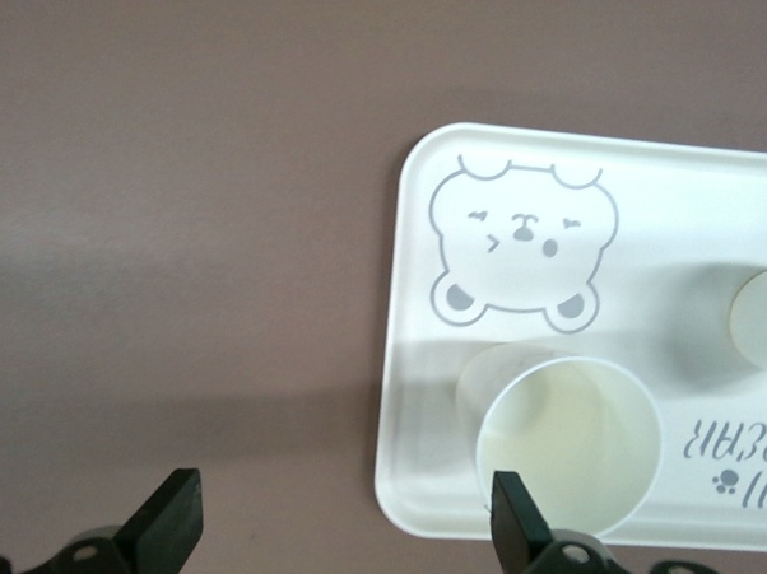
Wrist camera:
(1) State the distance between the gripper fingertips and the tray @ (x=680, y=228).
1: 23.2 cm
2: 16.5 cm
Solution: 1
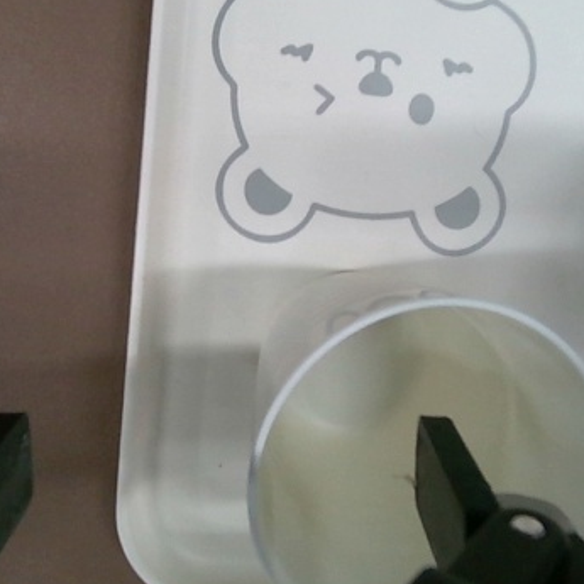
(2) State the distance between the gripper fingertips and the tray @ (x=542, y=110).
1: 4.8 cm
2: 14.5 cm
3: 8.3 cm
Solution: 2
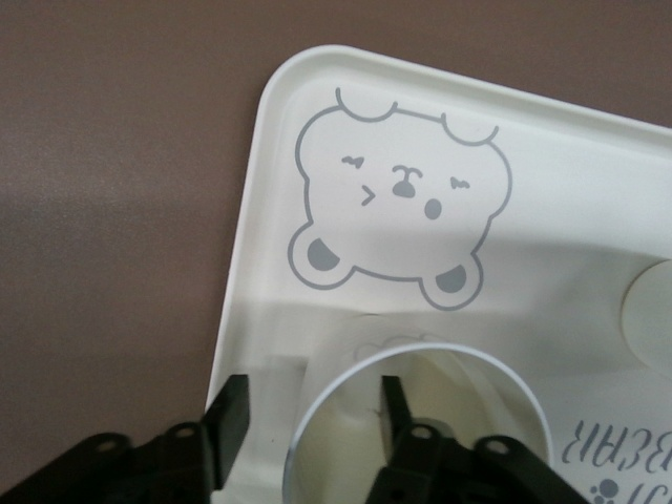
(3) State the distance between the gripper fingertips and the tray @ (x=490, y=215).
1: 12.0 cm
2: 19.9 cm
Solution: 1
